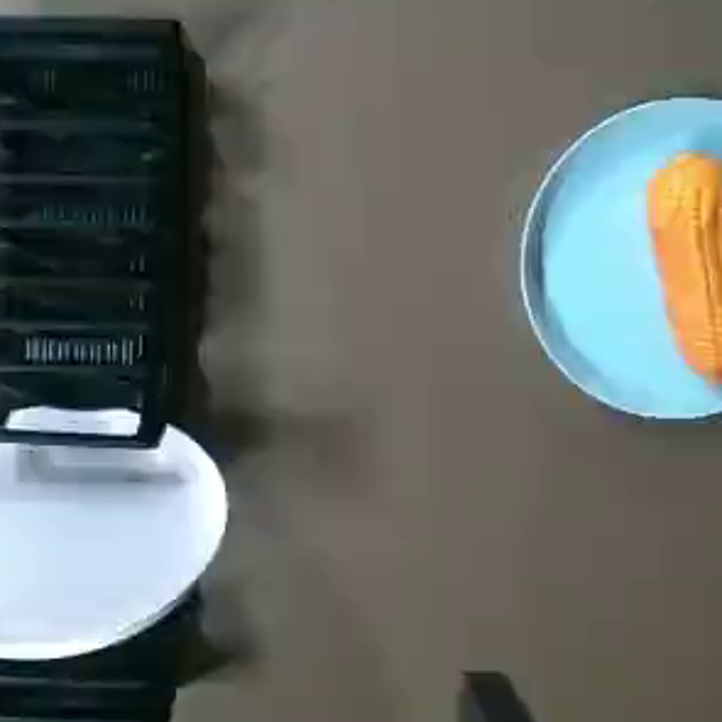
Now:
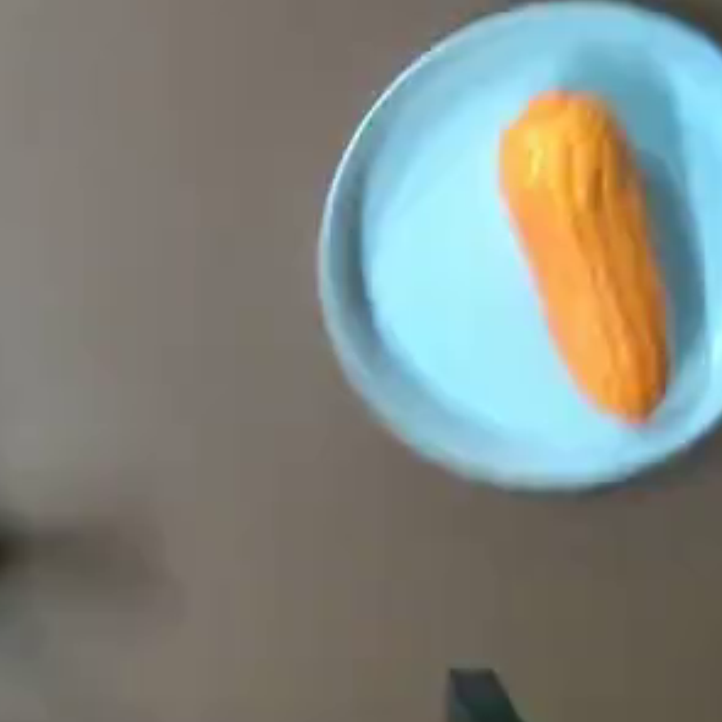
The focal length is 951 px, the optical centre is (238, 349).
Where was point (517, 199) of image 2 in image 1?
[659, 219]
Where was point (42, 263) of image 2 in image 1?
[322, 227]
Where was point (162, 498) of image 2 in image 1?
[378, 404]
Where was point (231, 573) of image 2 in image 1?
[418, 466]
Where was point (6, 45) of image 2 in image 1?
[323, 77]
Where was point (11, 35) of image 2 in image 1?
[328, 71]
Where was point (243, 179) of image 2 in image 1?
[469, 187]
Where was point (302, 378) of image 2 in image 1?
[489, 329]
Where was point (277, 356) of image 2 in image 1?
[474, 312]
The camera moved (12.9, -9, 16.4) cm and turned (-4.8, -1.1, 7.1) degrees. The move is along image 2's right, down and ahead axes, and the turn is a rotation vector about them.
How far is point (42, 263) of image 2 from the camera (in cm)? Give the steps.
In image 1: (322, 227)
Lens distortion: small
With the camera's turn undone = (322, 227) rotated by (4.8, 1.1, -7.1) degrees = (321, 134)
Disparity in x = 321 − 42 = 279 px
Pixels from centre = 321 − 238 = 83 px
Depth = (focal length × move right − pixels from centre × move ahead) ÷ disparity = (951 × 12.9 − 83 × 16.4) ÷ 279 = (12267.9 − 1361.2) ÷ 279 = 10906.7 ÷ 279 = 39.1 cm
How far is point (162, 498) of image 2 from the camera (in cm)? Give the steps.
In image 1: (378, 404)
Lens distortion: small
With the camera's turn undone = (378, 404) rotated by (4.8, 1.1, -7.1) degrees = (397, 306)
Disparity in x = 397 − 162 = 235 px
Pixels from centre = 397 − 238 = 159 px
Depth = (focal length × move right − pixels from centre × move ahead) ÷ disparity = (951 × 12.9 − 159 × 16.4) ÷ 235 = (12267.9 − 2607.6) ÷ 235 = 9660.3 ÷ 235 = 41.1 cm
